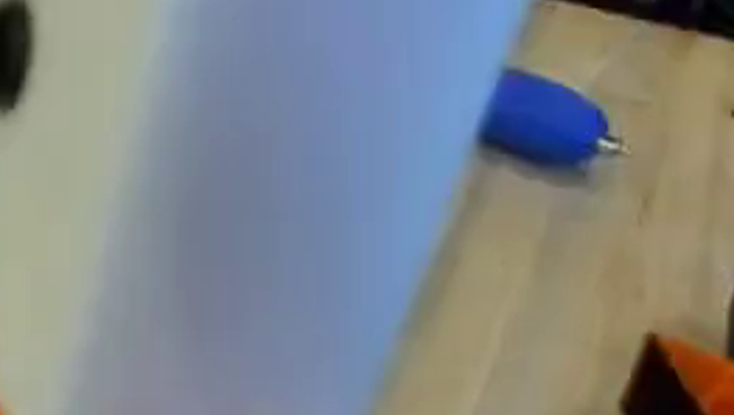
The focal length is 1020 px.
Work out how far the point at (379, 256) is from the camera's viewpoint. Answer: That's 9.5cm.
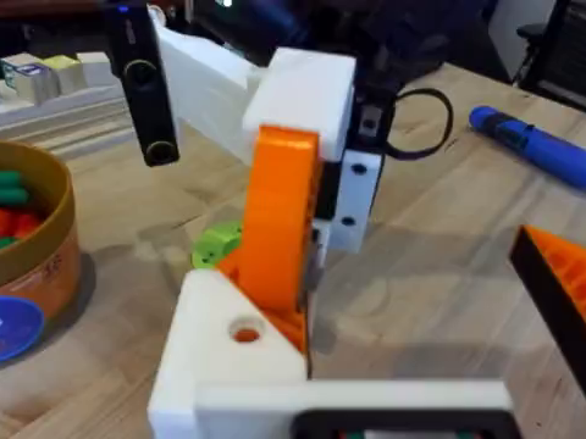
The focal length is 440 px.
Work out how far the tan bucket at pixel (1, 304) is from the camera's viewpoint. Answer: That's 26.3cm.
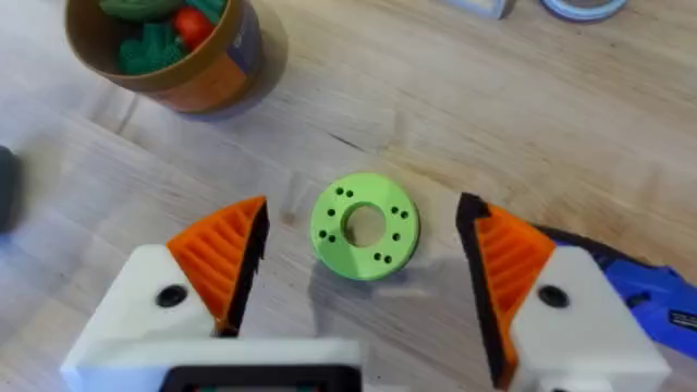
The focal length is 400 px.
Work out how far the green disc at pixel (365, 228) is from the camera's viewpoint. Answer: That's 34.2cm.
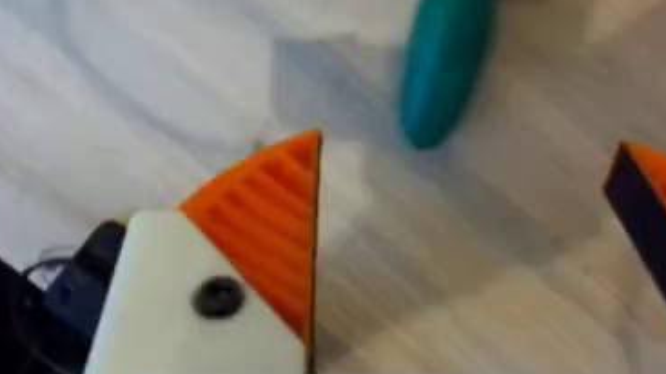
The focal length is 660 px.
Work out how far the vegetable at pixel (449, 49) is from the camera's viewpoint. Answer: That's 27.5cm.
